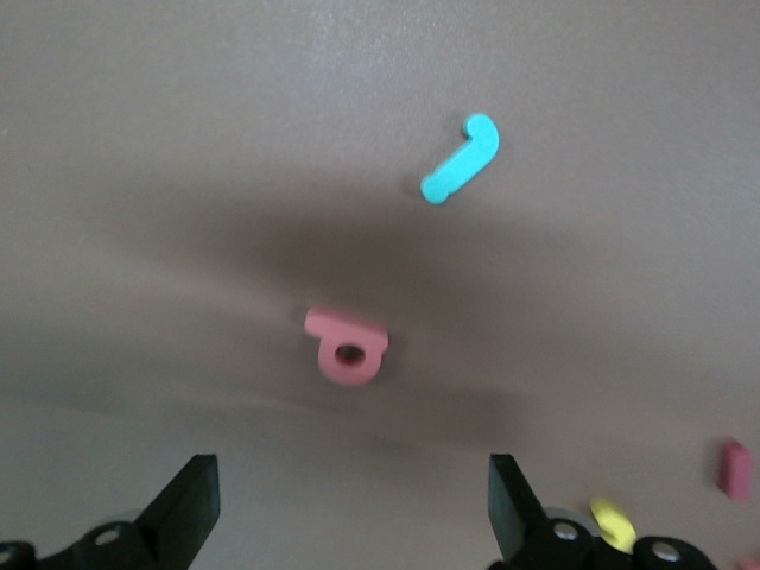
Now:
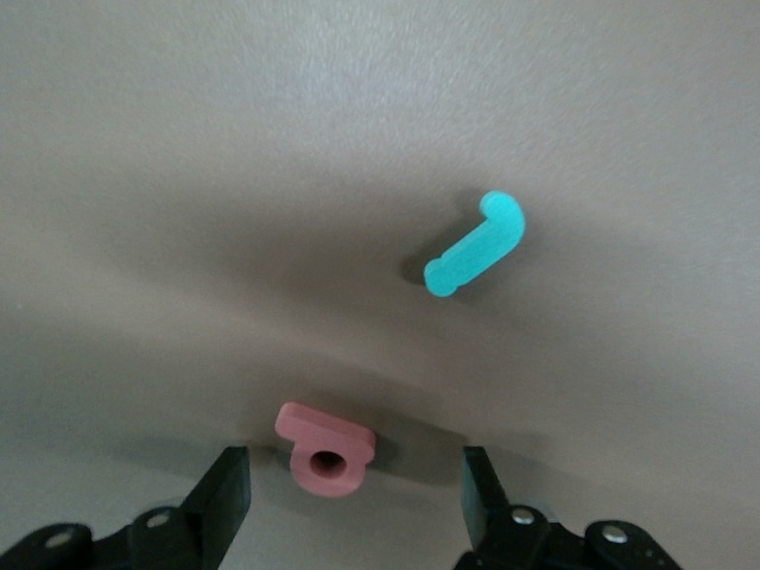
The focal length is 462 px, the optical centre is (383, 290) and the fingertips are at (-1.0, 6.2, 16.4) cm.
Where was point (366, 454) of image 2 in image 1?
[381, 345]
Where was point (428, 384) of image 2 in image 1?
[429, 281]
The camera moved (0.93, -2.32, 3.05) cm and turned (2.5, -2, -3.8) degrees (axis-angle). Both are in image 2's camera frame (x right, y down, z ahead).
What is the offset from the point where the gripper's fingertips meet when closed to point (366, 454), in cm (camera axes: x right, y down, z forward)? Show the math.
Same point in image 1: (381, 345)
Lens distortion: small
Without the rotation = (381, 345) rotated by (-2.5, 2, 3.8) degrees = (393, 366)
Shift in y = 366 - 454 = -88 px
Pixels from centre = 366 - 290 = 76 px
Depth = (focal length * move down - pixels from centre * move ahead) / shift = (462 * (-2.32) - 76 * 3.05) / (-88) = (-1071.84 - 231.8) / (-88) = -1303.64 / (-88) = 14.8 cm
Right of the camera = (x - centre x) * depth / focal length = (366 - 383) * 14.8 / 462 = -0.5 cm
Down from the camera = (y - centre y) * depth / focal length = (454 - 290) * 14.8 / 462 = 5.3 cm
Offset = (right, down, depth) - fingertips = (-0.5, 5.3, 14.8) - (-1.0, 6.2, 16.4) = (0.5, -0.9, -1.6) cm
If I closed now, would that point be between the fingertips? maybe
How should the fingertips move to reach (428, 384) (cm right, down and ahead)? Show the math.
Same point in image 1: (429, 281)
Lens distortion: small
Without the rotation = (429, 281) rotated by (-2.5, 2, 3.8) degrees = (445, 305)
Shift in y = 305 - 384 = -79 px
Pixels from centre = 305 - 290 = 15 px
Depth = (focal length * move down - pixels from centre * move ahead) / shift = (462 * (-2.32) - 15 * 3.05) / (-79) = (-1071.84 - 45.75) / (-79) = -1117.59 / (-79) = 14.1 cm
Right of the camera = (x - centre x) * depth / focal length = (428 - 383) * 14.1 / 462 = 1.4 cm
Down from the camera = (y - centre y) * depth / focal length = (384 - 290) * 14.1 / 462 = 2.9 cm
Offset = (right, down, depth) - fingertips = (1.4, 2.9, 14.1) - (-1.0, 6.2, 16.4) = (2.4, -3.3, -2.3) cm
If I closed now, would that point be between the fingertips? no
